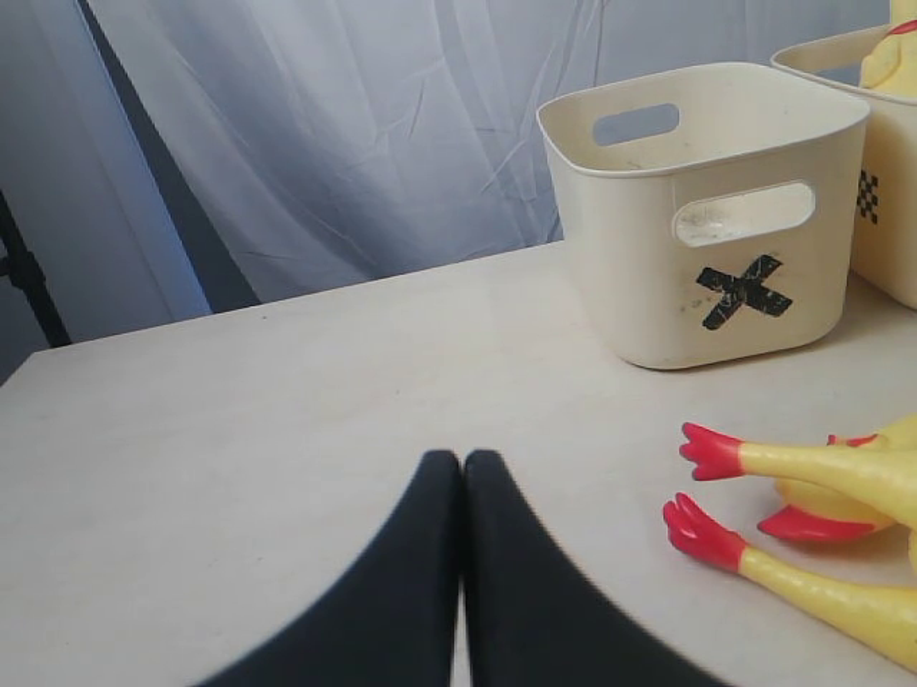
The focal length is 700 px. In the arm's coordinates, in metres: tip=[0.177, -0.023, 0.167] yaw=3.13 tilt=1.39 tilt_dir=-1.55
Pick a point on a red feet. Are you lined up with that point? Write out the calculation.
Red feet: at (695, 533)
Where the gripper would land if lowered straight down: below the picture
Error right in the picture ≈ 0.078 m
Error up in the picture ≈ 0.139 m
Picture right, in the arm's axes = (cos(yaw), sin(yaw)) = (cos(3.13), sin(3.13)) = (-1.000, 0.012)
Picture up, in the arm's axes = (-sin(yaw), cos(yaw)) = (-0.012, -1.000)
Move = error right × picture right + error up × picture up = 0.078 × (-1.000, 0.012) + 0.139 × (-0.012, -1.000) = (-0.080, -0.138) m
New position = tip + move = (0.177, -0.023) + (-0.080, -0.138) = (0.097, -0.161) m
Length of the move = √((-0.080)² + (-0.138)²) = 0.160 m
Lined up (within 0.02 m)? 0.160 ≥ 0.02, so no
